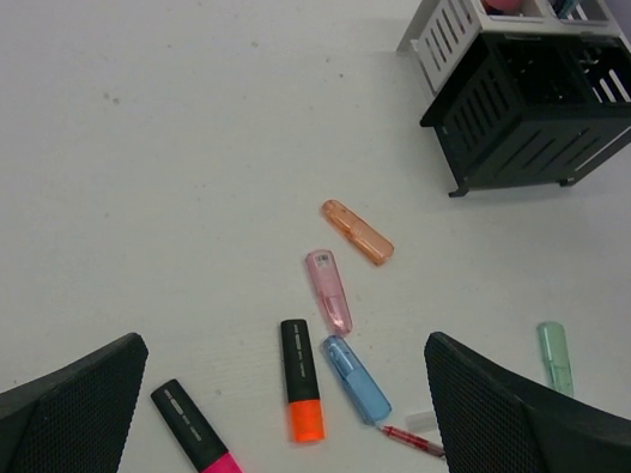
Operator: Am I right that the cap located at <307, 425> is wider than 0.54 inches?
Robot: Yep.
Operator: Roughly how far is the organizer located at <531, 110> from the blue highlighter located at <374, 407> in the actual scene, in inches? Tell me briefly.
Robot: roughly 11.9 inches
